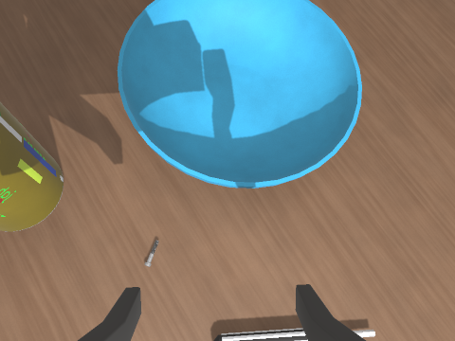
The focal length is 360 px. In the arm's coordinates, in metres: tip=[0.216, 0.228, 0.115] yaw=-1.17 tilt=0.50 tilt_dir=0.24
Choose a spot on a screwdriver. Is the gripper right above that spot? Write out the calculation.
Screwdriver: at (278, 335)
Spot straight below the gripper: (206, 299)
Offset right in the picture: about 0.048 m
Offset up in the picture: about -0.025 m
Picture right, in the arm's axes = (cos(yaw), sin(yaw)) = (cos(-1.17), sin(-1.17)) = (0.390, -0.921)
Picture up, in the arm's axes = (-sin(yaw), cos(yaw)) = (0.921, 0.390)
Move = offset right * picture right + offset up * picture up = 0.048 * (0.390, -0.921) + (-0.025) * (0.921, 0.390) = (-0.004, -0.054) m
Goal = tip + move = (0.216, 0.228) + (-0.004, -0.054) = (0.212, 0.174) m
Length of the move = sqrt((-0.004)^2 + (-0.054)^2) = 0.054 m
Lined up (within 0.02 m)? 0.054 >= 0.02, so no
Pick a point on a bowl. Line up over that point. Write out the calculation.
Bowl: at (240, 87)
Spot straight below the gripper: (206, 299)
Offset right in the picture: about 0.031 m
Offset up in the picture: about 0.177 m
Picture right, in the arm's axes = (cos(yaw), sin(yaw)) = (cos(-1.17), sin(-1.17)) = (0.390, -0.921)
Picture up, in the arm's axes = (-sin(yaw), cos(yaw)) = (0.921, 0.390)
Move = offset right * picture right + offset up * picture up = 0.031 * (0.390, -0.921) + 0.177 * (0.921, 0.390) = (0.175, 0.040) m
Goal = tip + move = (0.216, 0.228) + (0.175, 0.040) = (0.391, 0.268) m
Length of the move = sqrt(0.175^2 + 0.040^2) = 0.180 m
Lined up before moving (within 0.02 m)? 0.180 >= 0.02, so no
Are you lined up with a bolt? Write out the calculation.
Bolt: at (152, 254)
Spot straight below the gripper: (206, 299)
Offset right in the picture: about -0.040 m
Offset up in the picture: about 0.032 m
Picture right, in the arm's axes = (cos(yaw), sin(yaw)) = (cos(-1.17), sin(-1.17)) = (0.390, -0.921)
Picture up, in the arm's axes = (-sin(yaw), cos(yaw)) = (0.921, 0.390)
Move = offset right * picture right + offset up * picture up = -0.040 * (0.390, -0.921) + 0.032 * (0.921, 0.390) = (0.014, 0.049) m
Goal = tip + move = (0.216, 0.228) + (0.014, 0.049) = (0.230, 0.277) m
Length of the move = sqrt(0.014^2 + 0.049^2) = 0.051 m
Lined up (within 0.02 m)? 0.051 >= 0.02, so no
